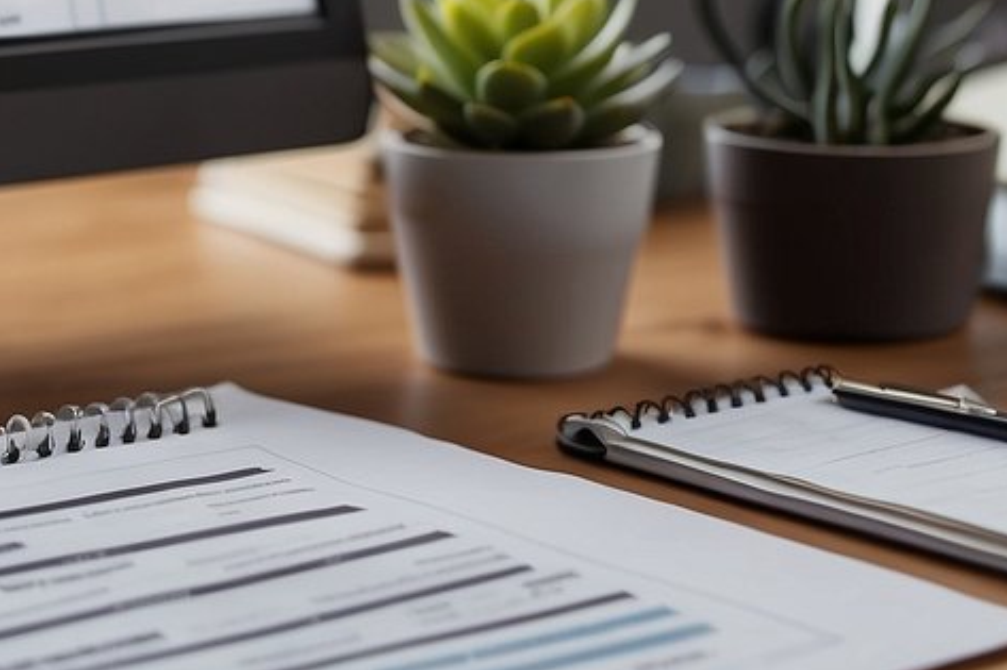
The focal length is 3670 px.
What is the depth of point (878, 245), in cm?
105.0
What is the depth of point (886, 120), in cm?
106.9
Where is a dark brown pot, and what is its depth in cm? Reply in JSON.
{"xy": [850, 232], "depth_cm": 105.0}
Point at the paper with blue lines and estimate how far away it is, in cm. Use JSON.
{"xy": [186, 645], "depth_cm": 77.9}
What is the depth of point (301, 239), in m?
1.221
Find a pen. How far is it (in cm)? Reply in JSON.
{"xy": [969, 417], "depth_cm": 93.2}
